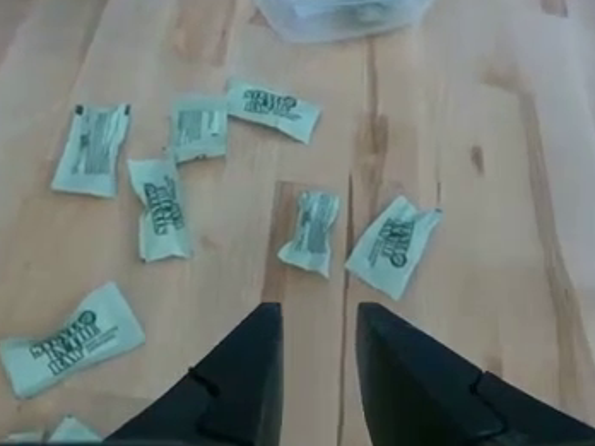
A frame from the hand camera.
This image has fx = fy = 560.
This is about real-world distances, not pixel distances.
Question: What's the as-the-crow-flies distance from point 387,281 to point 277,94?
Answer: 13.9 centimetres.

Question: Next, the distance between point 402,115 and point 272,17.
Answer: 11.6 centimetres.

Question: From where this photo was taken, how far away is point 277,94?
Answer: 35.6 centimetres.

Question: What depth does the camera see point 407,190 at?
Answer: 34.0 centimetres.

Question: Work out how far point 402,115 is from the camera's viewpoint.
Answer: 37.2 centimetres.

